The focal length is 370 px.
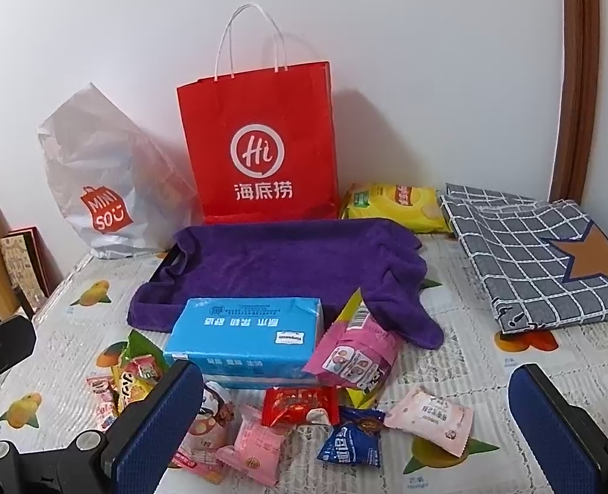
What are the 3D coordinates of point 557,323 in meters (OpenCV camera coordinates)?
(0.289, 0.088, 0.341)

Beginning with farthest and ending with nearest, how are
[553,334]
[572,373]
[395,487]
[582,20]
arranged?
1. [582,20]
2. [553,334]
3. [572,373]
4. [395,487]

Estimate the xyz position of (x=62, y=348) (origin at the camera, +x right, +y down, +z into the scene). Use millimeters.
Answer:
(-354, 137, 429)

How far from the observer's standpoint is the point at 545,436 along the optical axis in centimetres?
6.9

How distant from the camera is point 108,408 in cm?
31.1

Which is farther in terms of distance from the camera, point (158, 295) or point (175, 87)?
point (175, 87)

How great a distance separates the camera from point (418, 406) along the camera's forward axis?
292 mm

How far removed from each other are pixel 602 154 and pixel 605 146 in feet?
0.059

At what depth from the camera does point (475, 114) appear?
58.3 cm

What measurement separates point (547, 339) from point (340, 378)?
250mm

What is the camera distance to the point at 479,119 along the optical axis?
587mm

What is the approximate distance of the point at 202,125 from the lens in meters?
0.521

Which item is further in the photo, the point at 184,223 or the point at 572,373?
the point at 184,223

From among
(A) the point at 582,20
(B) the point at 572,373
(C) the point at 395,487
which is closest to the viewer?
(C) the point at 395,487

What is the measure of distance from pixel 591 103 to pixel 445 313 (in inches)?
19.46

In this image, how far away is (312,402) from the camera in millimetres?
305

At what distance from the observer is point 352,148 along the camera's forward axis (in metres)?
0.641

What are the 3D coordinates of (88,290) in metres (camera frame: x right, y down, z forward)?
(-0.368, 0.069, 0.541)

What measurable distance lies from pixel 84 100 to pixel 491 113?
0.694m

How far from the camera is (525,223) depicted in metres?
0.536

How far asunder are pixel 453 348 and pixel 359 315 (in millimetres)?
120

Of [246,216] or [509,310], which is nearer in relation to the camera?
[509,310]

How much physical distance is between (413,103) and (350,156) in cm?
15.0
